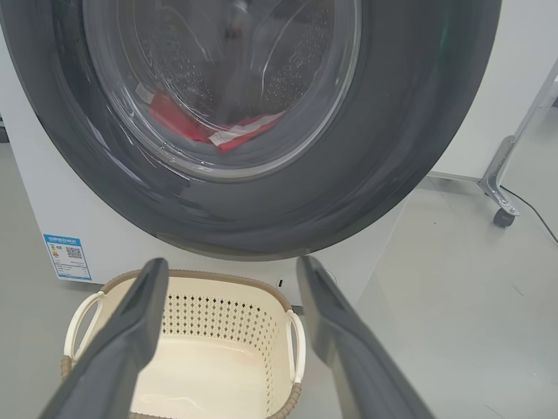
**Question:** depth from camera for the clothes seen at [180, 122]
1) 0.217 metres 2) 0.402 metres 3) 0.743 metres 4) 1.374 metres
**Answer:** 2)

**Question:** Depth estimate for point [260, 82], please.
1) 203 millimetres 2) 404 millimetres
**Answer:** 2)

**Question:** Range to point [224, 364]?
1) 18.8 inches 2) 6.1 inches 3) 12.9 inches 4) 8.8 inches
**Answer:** 1)

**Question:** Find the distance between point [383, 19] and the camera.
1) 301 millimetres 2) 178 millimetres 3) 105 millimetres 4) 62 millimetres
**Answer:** 1)

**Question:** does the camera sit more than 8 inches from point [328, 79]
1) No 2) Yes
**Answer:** 2)

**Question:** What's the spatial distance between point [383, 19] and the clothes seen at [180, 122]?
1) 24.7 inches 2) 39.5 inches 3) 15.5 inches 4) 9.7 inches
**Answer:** 4)

